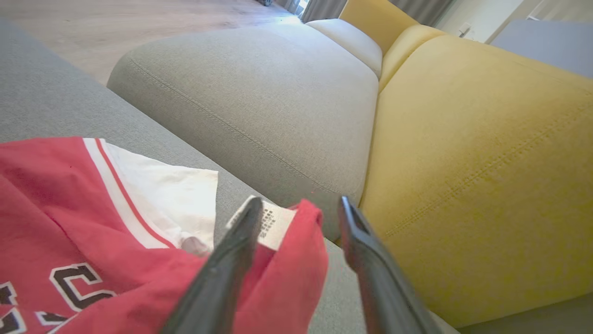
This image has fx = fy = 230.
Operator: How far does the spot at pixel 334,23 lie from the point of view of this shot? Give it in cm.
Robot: Roughly 166.1 cm.
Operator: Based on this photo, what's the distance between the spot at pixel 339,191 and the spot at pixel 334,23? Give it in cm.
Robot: Roughly 172.5 cm.
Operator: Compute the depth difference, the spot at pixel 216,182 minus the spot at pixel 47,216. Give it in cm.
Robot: Roughly 12.7 cm.
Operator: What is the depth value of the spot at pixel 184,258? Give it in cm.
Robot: Roughly 14.4 cm.
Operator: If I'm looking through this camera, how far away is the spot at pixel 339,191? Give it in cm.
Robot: Roughly 44.7 cm.
